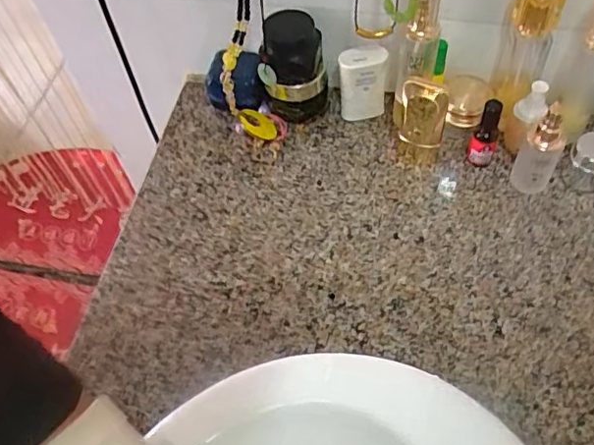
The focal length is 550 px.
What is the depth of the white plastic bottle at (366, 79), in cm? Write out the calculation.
Opposite edges: (363, 46), (363, 121)
Actual span ≈ 9.2 cm
Span in the image = 121 − 46 = 75 px
Distance = focal length × actual span ÷ span in the image = 550 × 9.2 ÷ 75 = 67.5 cm
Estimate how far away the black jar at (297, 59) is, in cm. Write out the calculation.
Opposite edges: (283, 9), (300, 123)
Actual span ≈ 13.8 cm
Span in the image = √((300 − 283)² + (123 − 9)²) = 115 px
Distance = focal length × actual span ÷ span in the image = 550 × 13.8 ÷ 115 = 66.0 cm
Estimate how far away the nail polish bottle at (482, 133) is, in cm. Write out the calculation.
Opposite edges: (496, 99), (475, 166)
Actual span ≈ 8.0 cm
Span in the image = √((496 − 475)² + (166 − 99)²) = 70 px
Distance = focal length × actual span ÷ span in the image = 550 × 8.0 ÷ 70 = 62.9 cm
